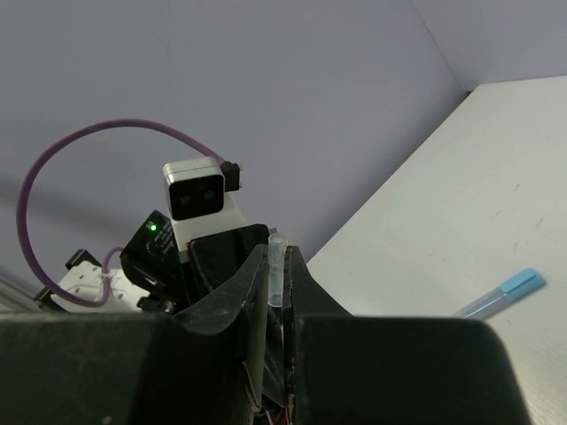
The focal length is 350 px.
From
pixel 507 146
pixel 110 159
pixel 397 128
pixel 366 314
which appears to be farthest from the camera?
pixel 397 128

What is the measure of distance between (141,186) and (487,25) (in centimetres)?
75.6

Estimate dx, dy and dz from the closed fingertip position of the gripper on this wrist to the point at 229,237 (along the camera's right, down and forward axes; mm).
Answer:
(-41, 2, 112)

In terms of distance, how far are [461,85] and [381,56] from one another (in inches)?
9.44

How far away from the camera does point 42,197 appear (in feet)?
2.104

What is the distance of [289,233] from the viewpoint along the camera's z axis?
0.819m

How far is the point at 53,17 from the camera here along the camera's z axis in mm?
585

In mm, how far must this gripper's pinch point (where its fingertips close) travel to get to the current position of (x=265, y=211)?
641

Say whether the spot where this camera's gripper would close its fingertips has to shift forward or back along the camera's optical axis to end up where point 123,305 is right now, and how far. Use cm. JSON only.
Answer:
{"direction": "forward", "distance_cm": 26.9}

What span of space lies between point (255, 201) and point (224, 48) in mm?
318

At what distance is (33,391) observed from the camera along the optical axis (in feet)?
0.098

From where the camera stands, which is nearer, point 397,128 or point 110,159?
point 110,159

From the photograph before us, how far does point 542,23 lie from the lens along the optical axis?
1.945ft

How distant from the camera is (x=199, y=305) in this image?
0.084 metres

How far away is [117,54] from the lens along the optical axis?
627 mm

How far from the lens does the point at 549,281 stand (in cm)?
40.7

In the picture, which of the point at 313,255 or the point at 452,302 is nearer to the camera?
the point at 452,302

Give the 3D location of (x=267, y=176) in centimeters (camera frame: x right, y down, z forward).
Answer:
(-5.3, -7.4, 77.0)

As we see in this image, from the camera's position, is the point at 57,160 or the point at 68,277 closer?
the point at 68,277

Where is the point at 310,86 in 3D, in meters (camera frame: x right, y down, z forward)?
(0.042, -0.268, 0.753)

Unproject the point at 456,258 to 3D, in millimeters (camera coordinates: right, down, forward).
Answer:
(249, 74, 521)

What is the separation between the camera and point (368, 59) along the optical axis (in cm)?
78.0

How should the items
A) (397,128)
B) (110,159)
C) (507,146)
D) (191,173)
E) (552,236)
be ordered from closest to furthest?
(191,173), (552,236), (507,146), (110,159), (397,128)

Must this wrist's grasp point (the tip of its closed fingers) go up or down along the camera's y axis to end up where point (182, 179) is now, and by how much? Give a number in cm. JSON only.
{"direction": "up", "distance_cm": 4.1}

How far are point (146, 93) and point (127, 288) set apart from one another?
1.317 feet

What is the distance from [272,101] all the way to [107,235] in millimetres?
435

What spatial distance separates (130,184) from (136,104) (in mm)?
156
